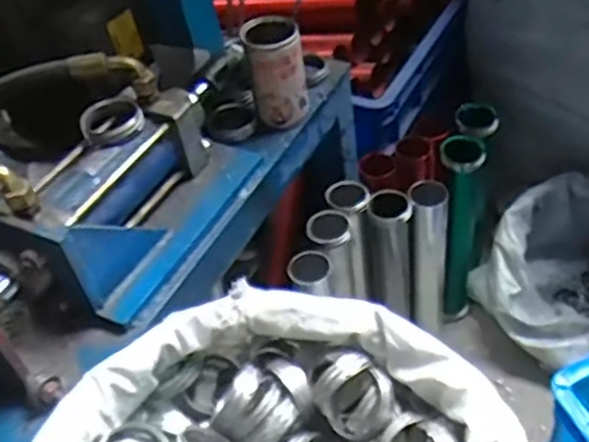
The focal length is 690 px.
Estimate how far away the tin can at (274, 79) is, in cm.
78.9
